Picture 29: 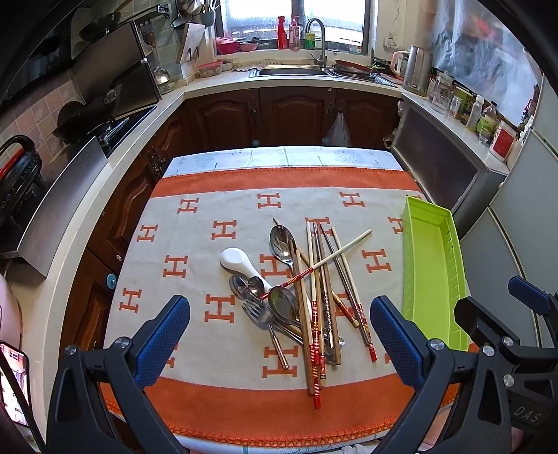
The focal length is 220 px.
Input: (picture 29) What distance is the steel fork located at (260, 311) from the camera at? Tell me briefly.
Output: 0.283 meters, roughly.
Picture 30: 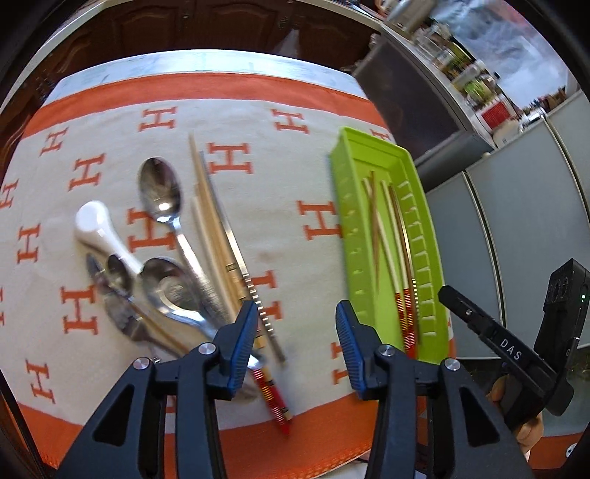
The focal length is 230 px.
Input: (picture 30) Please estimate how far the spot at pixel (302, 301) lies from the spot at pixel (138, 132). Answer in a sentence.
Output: They're about 0.269 meters apart.
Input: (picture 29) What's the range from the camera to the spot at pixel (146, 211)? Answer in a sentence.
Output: That's 0.431 meters.
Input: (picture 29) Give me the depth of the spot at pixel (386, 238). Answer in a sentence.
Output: It's roughly 0.370 meters from the lens.
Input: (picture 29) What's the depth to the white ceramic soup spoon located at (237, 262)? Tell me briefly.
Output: Looks like 0.329 meters.
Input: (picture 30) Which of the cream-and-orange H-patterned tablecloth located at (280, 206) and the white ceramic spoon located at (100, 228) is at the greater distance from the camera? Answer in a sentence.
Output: It's the cream-and-orange H-patterned tablecloth.
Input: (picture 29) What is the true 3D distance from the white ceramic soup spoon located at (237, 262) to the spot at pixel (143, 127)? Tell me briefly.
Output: Roughly 0.583 meters in a straight line.
